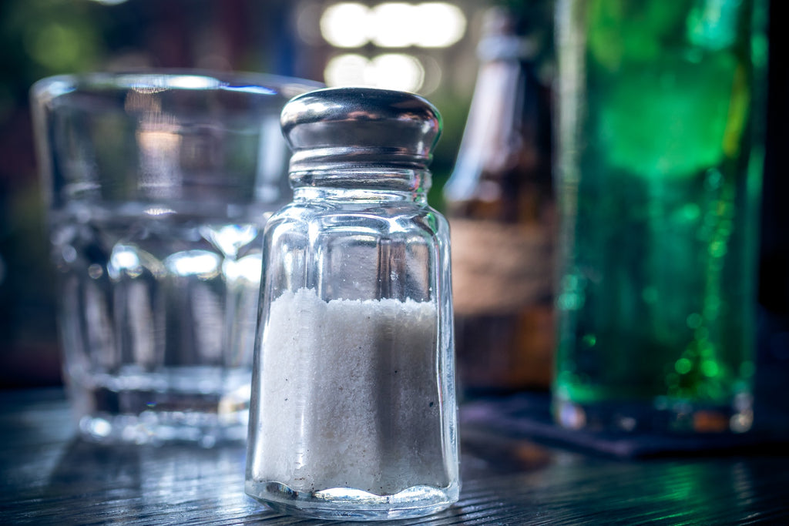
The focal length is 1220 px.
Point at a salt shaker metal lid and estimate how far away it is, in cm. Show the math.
Location: (359, 128)
Endpoints: (282, 127), (439, 128)
Span in the image = sqrt((439 - 282)**2 + (128 - 127)**2) = 157 px
Physical span ~ 3.7 cm
Distance = focal length * physical span / span in the image = 1220 * 3.7 / 157 = 28.8 cm
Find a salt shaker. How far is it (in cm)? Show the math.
Location: (356, 318)
Endpoints: (353, 517), (359, 88)
Span in the image = sqrt((359 - 353)**2 + (517 - 88)**2) = 429 px
Physical span ~ 10.0 cm
Distance = focal length * physical span / span in the image = 1220 * 10.0 / 429 = 28.4 cm
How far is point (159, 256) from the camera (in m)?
0.364
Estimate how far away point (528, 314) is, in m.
0.460
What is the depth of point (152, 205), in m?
0.359
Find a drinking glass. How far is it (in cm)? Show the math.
Location: (161, 242)
Endpoints: (155, 440), (164, 72)
Span in the image = sqrt((164 - 155)**2 + (440 - 72)**2) = 368 px
Physical span ~ 10.9 cm
Distance = focal length * physical span / span in the image = 1220 * 10.9 / 368 = 36.1 cm
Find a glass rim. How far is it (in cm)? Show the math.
Location: (169, 82)
Endpoints: (32, 85), (323, 85)
Span in the image = 323 - 32 = 291 px
Physical span ~ 8.5 cm
Distance = focal length * physical span / span in the image = 1220 * 8.5 / 291 = 35.6 cm
